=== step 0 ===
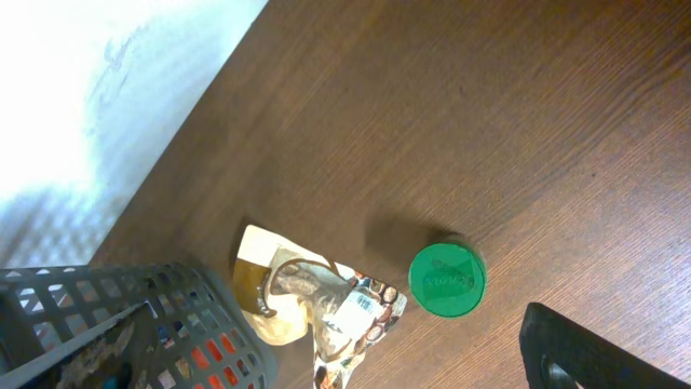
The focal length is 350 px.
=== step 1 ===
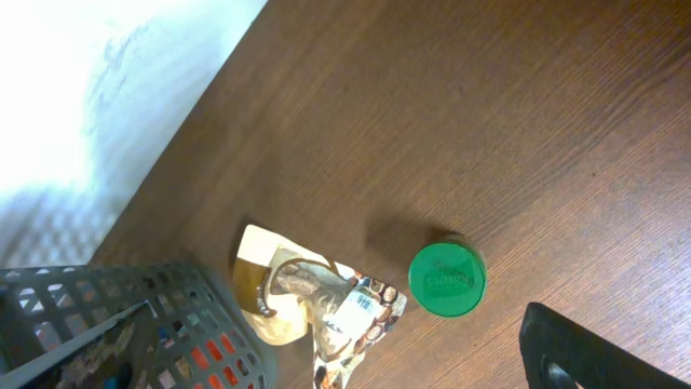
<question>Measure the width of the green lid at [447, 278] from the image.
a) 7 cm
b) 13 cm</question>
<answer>a)</answer>
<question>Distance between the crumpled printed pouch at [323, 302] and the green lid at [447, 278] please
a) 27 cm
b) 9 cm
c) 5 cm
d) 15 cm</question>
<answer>d)</answer>
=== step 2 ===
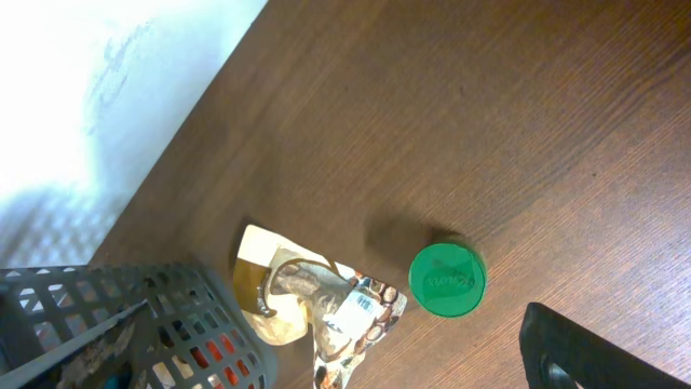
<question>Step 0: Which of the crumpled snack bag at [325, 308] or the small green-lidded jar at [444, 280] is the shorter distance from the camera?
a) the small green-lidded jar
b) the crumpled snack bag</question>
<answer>a)</answer>
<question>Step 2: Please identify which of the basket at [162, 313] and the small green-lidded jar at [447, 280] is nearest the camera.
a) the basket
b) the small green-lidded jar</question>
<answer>b)</answer>
